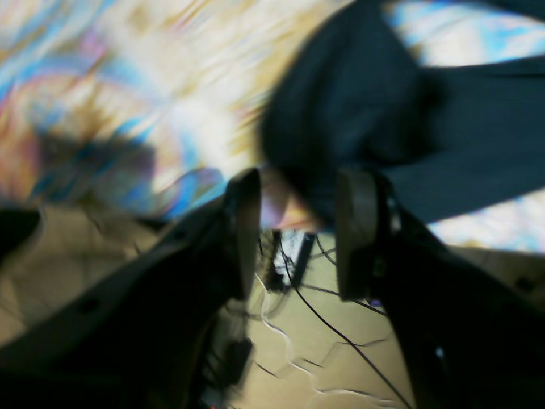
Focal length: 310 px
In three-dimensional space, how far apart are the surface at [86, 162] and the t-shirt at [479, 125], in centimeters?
around 21.5 centimeters
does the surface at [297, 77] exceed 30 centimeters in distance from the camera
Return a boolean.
false
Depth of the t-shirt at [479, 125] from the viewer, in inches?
around 7.0 inches
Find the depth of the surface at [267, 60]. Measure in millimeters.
around 150 millimeters
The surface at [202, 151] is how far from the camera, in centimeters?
around 15.5 centimeters
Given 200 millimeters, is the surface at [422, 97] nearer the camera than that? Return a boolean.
true
